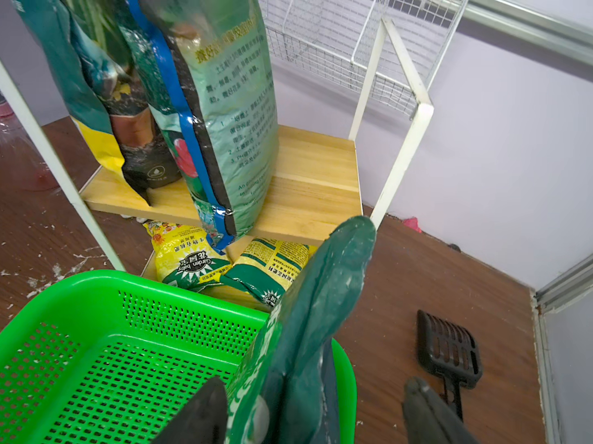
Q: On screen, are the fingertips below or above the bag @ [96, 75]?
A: below
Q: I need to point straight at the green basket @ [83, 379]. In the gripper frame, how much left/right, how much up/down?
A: 28.7 centimetres left; 21.0 centimetres down
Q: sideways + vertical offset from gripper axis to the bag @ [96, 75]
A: 14.7 centimetres left; 9.7 centimetres up
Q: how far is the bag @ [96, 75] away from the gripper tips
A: 22.9 centimetres
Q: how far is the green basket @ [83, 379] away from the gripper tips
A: 39.3 centimetres
